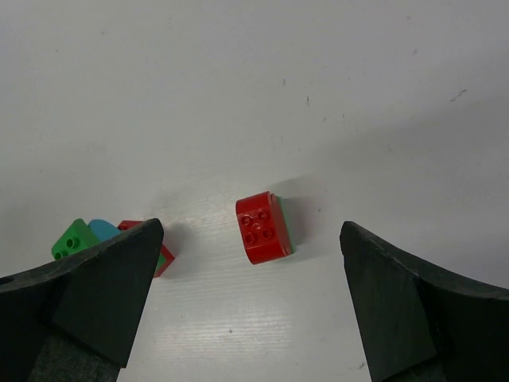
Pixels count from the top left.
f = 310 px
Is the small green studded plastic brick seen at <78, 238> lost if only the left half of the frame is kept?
No.

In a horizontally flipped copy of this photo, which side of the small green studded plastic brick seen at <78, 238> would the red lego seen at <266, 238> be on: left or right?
Left.

